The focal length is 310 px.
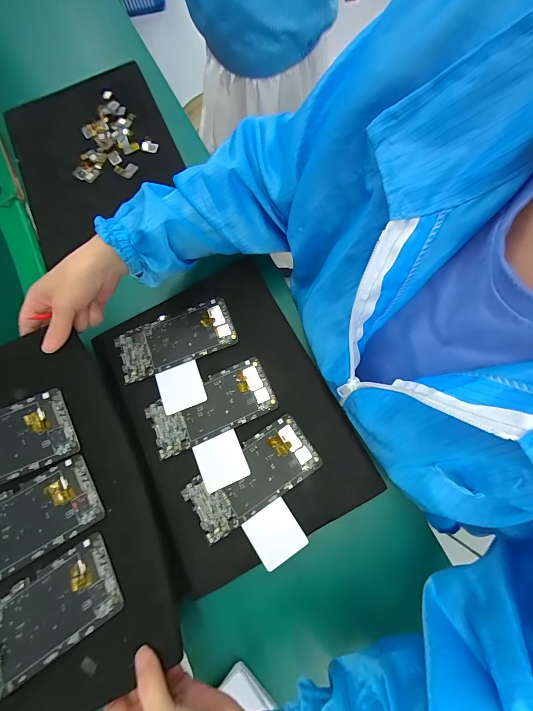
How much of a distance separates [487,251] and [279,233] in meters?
0.237

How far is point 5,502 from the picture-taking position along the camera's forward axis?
316mm

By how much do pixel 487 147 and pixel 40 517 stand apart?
465 mm

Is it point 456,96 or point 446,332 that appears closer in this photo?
point 456,96

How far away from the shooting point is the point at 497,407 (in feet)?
0.545

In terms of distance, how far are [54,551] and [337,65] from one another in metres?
0.501

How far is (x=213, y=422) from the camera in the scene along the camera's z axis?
0.380 m

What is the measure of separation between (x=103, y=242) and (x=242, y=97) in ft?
2.159

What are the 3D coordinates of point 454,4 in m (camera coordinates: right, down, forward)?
(0.102, -0.191, 0.168)

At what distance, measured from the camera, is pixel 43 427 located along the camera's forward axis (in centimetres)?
32.2

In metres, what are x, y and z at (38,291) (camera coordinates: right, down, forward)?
(-0.233, -0.066, 0.316)

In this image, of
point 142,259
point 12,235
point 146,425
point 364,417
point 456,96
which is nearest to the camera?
point 456,96

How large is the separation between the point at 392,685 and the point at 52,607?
11.69 inches

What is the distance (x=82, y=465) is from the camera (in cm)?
32.5

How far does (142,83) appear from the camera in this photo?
0.567 m

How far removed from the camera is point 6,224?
18.78 inches

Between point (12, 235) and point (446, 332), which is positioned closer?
point (446, 332)

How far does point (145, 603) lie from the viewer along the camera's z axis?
0.284 metres

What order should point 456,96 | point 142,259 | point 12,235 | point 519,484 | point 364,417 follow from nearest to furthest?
point 456,96
point 519,484
point 364,417
point 142,259
point 12,235

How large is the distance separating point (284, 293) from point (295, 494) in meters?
0.254

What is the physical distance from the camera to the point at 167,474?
1.211ft

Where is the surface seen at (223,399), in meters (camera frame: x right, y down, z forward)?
(-0.054, 0.056, 0.387)

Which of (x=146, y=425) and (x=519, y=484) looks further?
(x=146, y=425)
